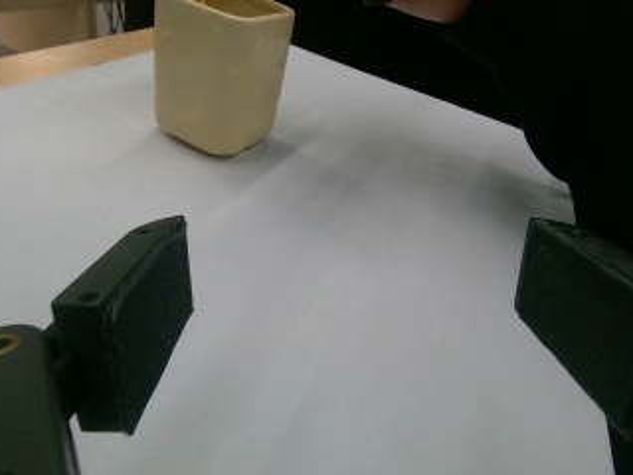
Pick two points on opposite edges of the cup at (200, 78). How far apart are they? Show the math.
True span ~ 9.9 cm
Edges: (155, 78), (281, 78)
Span in pixels = 281 - 155 = 126 px
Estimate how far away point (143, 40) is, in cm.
57.1
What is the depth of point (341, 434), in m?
0.198
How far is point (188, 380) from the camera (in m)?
0.202
